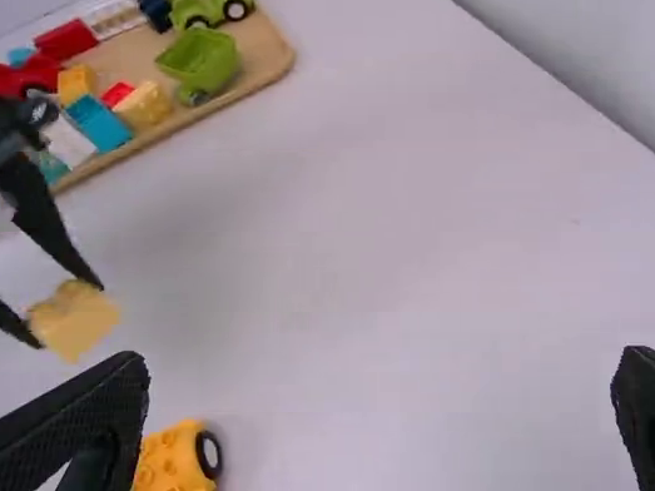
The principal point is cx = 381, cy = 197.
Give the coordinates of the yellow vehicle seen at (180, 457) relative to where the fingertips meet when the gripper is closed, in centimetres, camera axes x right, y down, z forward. [-11.7, 11.6, 18.7]
